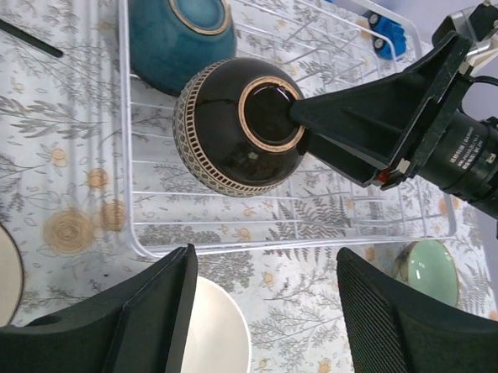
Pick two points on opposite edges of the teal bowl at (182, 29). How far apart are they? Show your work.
Physical span ~ 10.2 cm
Edges: (129, 48), (235, 48)
Span in the image = 235 - 129 = 106 px
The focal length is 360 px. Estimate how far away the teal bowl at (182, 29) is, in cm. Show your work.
Depth = focal length * physical span / span in the image = 360 * 10.2 / 106 = 34.6 cm
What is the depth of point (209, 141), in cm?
24.8
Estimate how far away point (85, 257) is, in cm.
32.0
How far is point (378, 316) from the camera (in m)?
0.094
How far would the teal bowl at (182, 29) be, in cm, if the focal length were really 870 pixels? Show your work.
Depth = focal length * physical span / span in the image = 870 * 10.2 / 106 = 83.7 cm
